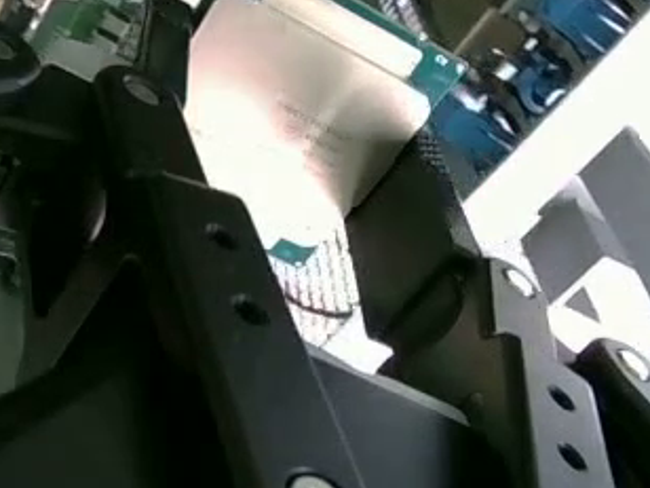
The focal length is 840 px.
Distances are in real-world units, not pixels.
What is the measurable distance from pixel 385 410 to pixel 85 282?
3.7 centimetres

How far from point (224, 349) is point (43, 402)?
1.6 centimetres

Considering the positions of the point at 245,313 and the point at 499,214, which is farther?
the point at 499,214

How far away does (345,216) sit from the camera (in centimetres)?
16.0

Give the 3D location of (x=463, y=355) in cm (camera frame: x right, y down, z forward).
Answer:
(1.8, 1.4, 11.4)

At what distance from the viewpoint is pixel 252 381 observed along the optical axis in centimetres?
7.4

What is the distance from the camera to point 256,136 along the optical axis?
146 mm

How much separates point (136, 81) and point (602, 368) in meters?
0.07

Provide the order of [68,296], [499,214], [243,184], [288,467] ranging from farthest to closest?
[499,214]
[243,184]
[68,296]
[288,467]

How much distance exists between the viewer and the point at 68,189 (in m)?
0.11

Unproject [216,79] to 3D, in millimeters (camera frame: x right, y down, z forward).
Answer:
(-18, -28, 138)

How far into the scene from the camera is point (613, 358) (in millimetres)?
120

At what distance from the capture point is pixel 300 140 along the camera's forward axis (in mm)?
148

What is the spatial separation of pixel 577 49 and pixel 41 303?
0.17 meters

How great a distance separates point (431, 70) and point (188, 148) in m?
0.06

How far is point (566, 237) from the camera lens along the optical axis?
0.42 meters

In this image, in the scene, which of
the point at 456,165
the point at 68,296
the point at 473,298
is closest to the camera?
the point at 68,296

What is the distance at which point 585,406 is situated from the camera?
0.341ft

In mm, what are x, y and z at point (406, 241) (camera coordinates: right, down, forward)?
(13, -1, 142)

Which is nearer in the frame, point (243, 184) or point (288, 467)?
point (288, 467)

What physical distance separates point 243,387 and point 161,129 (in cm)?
4.3

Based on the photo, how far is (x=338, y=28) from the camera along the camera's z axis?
0.14 m
